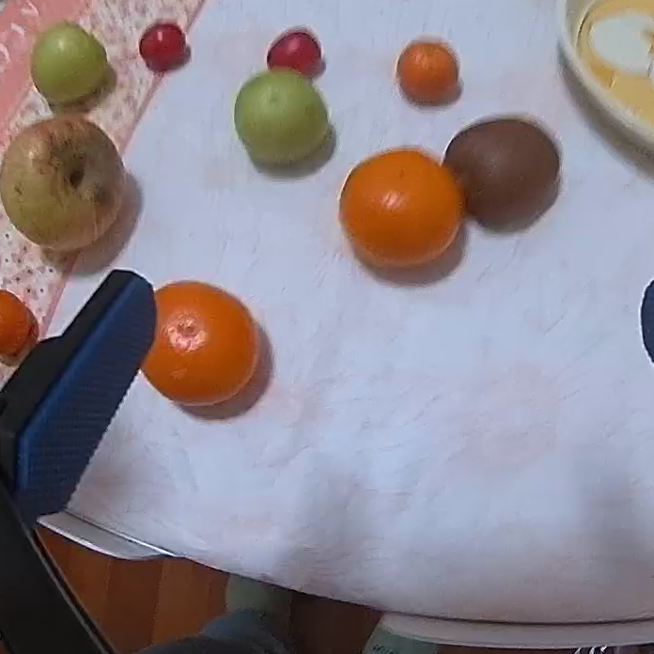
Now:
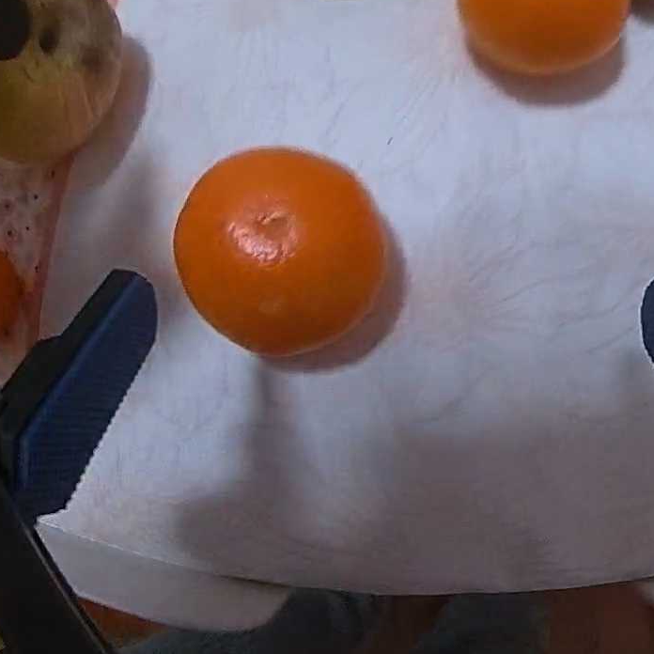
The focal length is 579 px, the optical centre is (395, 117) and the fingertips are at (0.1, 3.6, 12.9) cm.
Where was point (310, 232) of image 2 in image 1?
[210, 338]
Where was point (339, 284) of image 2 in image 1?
[221, 372]
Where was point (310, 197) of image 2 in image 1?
[215, 318]
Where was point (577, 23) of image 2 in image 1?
[417, 235]
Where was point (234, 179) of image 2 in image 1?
[172, 296]
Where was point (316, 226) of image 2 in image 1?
[214, 336]
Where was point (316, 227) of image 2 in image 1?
[214, 336]
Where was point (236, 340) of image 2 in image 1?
[156, 389]
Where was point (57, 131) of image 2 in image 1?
[72, 236]
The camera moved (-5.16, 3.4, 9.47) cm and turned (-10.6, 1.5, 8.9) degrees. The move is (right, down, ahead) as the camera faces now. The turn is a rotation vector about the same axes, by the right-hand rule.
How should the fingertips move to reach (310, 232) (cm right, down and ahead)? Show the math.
In image 1: (210, 338)
Lens distortion: too large to triangulate
Depth: about 13.8 cm
Right of the camera = (x - centre x) * depth / focal length = (310 - 395) * 13.8 / 579 = -2.0 cm
Down from the camera = (y - centre y) * depth / focal length = (232 - 117) * 13.8 / 579 = 2.7 cm
Offset = (right, down, depth) - fingertips = (-2.0, 2.7, 13.8) - (0.1, 3.6, 12.9) = (-2.1, -0.9, 0.9) cm
Is that point where the fingertips would close? maybe
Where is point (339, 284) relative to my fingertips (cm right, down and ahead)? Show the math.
In image 1: (221, 372)
Lens distortion: too large to triangulate
Depth: about 13.8 cm
Right of the camera = (x - centre x) * depth / focal length = (339 - 395) * 13.8 / 579 = -1.3 cm
Down from the camera = (y - centre y) * depth / focal length = (284 - 117) * 13.8 / 579 = 4.0 cm
Offset = (right, down, depth) - fingertips = (-1.3, 4.0, 13.8) - (0.1, 3.6, 12.9) = (-1.4, 0.4, 0.9) cm
Is that point where the fingertips would close? maybe
